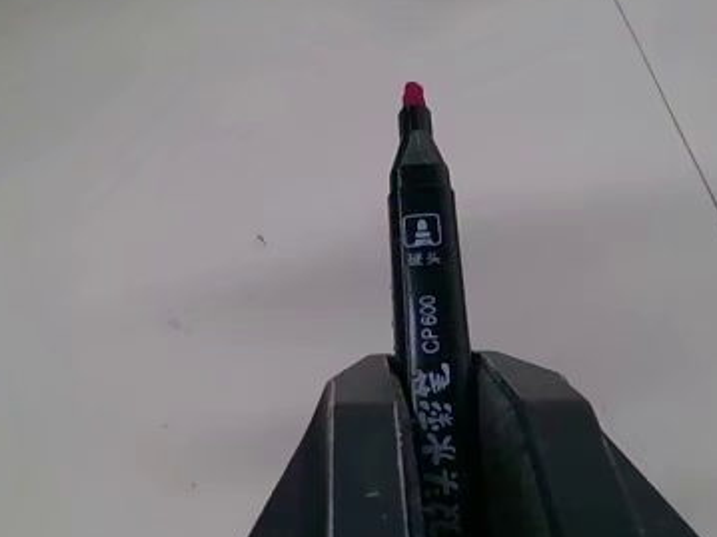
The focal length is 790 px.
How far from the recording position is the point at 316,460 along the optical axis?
0.070m

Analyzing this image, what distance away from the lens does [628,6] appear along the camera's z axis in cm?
31.7

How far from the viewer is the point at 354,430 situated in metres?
0.072

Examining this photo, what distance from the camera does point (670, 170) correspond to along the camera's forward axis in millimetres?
277

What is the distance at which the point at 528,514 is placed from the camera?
0.066 m

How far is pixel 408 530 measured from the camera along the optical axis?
63 mm

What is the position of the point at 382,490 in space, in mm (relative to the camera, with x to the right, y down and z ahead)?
(2, 19, 66)

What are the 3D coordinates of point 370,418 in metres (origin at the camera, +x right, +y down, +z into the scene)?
(0.001, 0.014, 0.074)

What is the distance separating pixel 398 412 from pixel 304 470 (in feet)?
0.036

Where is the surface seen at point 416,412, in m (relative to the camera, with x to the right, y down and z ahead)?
(0.006, 0.016, 0.086)

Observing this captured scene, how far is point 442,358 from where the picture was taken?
89 millimetres

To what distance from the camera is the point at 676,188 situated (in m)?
0.273

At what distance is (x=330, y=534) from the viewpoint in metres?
0.061
